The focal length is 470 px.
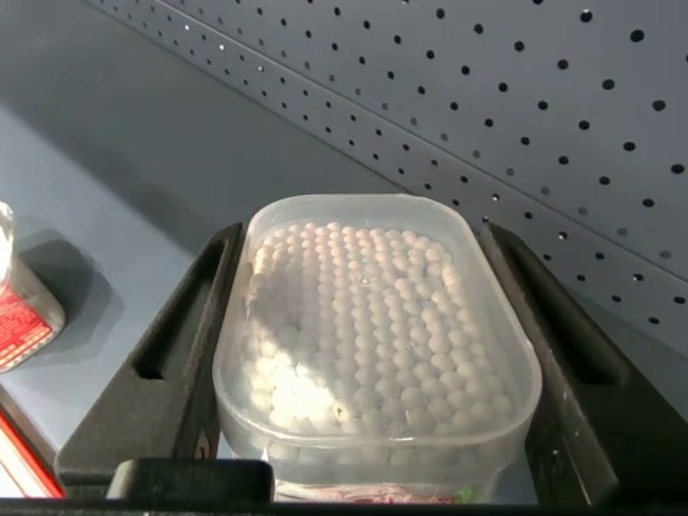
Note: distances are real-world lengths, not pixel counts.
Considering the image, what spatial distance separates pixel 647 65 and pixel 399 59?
0.484 feet

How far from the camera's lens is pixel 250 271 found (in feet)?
0.408

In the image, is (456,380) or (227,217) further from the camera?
(227,217)

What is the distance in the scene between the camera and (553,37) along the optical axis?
0.260 meters

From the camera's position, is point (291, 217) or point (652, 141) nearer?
point (291, 217)

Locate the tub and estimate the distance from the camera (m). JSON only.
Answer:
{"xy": [367, 357], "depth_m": 0.103}

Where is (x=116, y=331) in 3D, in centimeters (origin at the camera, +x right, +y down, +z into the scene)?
(-14.6, 4.8, 29.8)

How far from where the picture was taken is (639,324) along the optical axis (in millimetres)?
322

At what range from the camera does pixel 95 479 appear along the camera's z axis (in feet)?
0.229

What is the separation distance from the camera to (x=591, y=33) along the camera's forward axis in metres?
0.248

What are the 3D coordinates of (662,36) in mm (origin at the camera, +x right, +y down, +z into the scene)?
(152, -106, 230)

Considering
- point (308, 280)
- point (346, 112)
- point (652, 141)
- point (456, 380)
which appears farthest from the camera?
point (346, 112)

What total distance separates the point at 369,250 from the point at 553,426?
0.063 m

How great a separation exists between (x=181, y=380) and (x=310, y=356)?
28mm

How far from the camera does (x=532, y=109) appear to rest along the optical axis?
11.37 inches

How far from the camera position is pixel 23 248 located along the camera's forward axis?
0.329 meters

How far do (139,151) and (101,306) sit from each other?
0.158 meters

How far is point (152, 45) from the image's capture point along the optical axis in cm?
49.9
